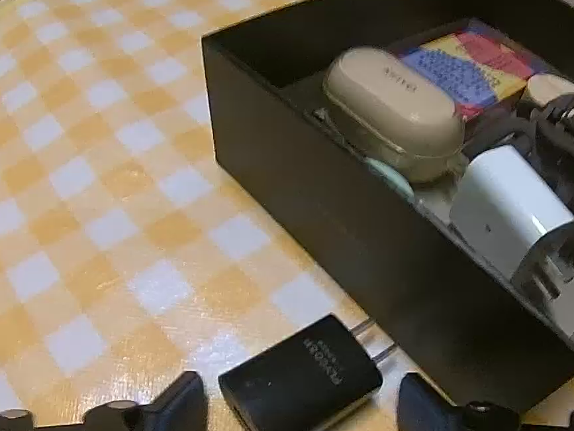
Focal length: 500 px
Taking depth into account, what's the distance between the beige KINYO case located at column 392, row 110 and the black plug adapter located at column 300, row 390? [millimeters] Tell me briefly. ~122 mm
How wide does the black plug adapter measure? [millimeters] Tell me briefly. Probably around 30 mm.
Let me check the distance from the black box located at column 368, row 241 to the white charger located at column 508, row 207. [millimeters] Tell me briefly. About 58 mm, straight-line.
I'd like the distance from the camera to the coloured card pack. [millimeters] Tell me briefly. Around 253 mm.
